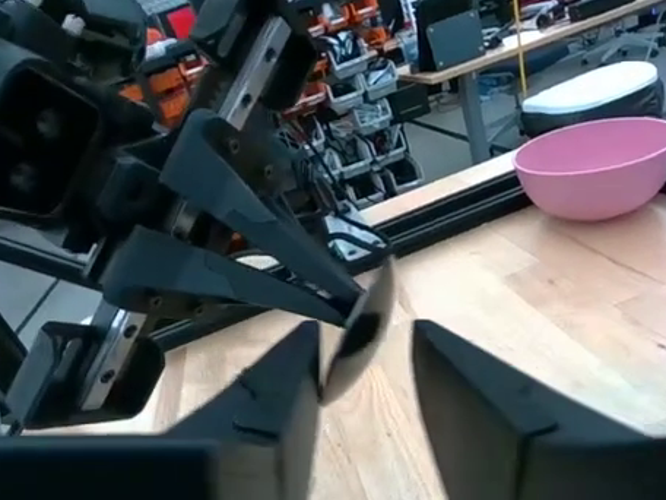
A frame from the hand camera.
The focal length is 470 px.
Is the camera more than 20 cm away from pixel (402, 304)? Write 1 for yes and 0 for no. 1
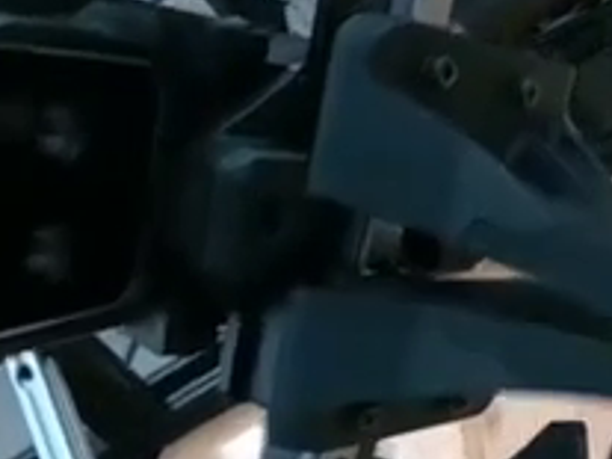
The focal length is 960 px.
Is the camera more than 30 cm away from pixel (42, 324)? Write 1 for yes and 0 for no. 0
